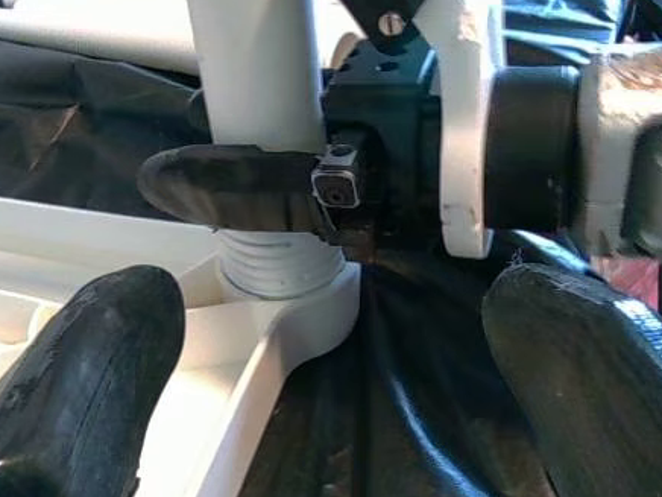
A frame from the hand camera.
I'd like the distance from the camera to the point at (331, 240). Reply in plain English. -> The camera depth at the point at (331, 240) is 18.6cm.
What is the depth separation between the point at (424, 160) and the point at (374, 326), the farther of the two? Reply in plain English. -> Behind the point at (424, 160), at a greater camera distance, sits the point at (374, 326), by 7.5cm.
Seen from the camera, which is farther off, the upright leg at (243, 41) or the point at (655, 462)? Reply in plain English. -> In this photo, of the upright leg at (243, 41) and the point at (655, 462), the more distant one is the upright leg at (243, 41).
